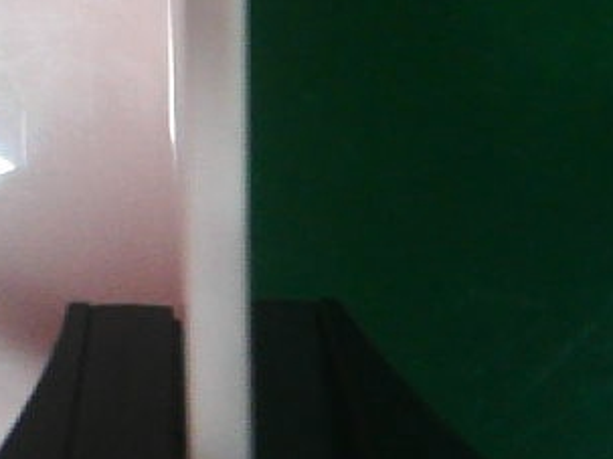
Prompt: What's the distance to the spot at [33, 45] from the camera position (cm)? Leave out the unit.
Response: 16.0

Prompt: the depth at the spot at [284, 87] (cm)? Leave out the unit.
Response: 18.7

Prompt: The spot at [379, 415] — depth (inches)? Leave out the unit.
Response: 3.6

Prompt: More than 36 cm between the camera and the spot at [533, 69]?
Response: No

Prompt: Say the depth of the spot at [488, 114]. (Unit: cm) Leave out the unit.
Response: 18.5

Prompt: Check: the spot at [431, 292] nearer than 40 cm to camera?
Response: Yes

